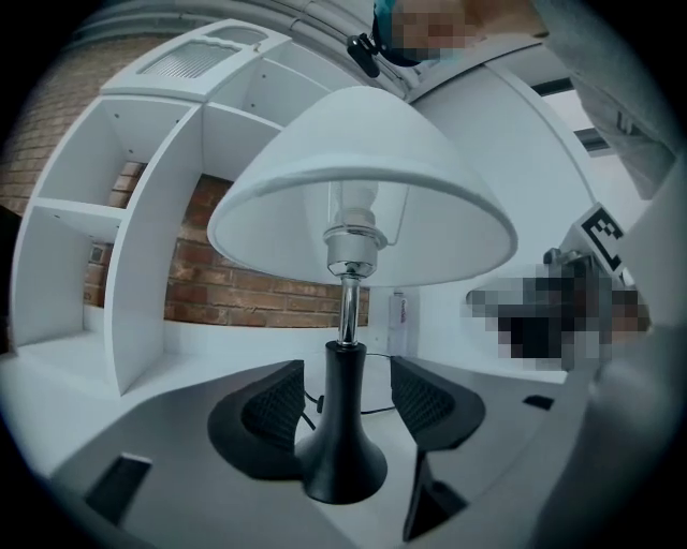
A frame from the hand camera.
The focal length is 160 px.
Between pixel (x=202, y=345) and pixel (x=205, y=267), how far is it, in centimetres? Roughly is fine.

22 cm.

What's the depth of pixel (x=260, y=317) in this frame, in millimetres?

474 mm.

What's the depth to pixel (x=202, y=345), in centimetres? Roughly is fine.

31 cm.

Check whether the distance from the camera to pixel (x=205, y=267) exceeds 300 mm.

Yes.

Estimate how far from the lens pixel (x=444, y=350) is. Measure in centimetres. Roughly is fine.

44 cm.

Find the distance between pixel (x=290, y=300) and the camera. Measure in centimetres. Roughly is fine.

54 cm.

